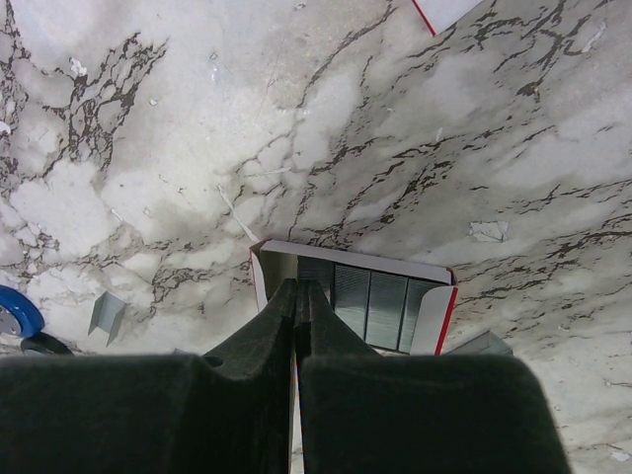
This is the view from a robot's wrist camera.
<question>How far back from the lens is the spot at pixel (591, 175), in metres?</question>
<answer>0.104 m</answer>
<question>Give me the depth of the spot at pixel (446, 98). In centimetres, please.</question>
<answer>10.4 cm</answer>
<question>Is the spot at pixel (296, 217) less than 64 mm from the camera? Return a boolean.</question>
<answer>false</answer>
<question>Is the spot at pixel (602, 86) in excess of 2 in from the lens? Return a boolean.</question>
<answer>true</answer>
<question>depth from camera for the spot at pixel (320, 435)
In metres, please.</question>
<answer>0.031 m</answer>
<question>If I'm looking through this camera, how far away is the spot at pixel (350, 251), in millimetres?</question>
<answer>142 mm</answer>
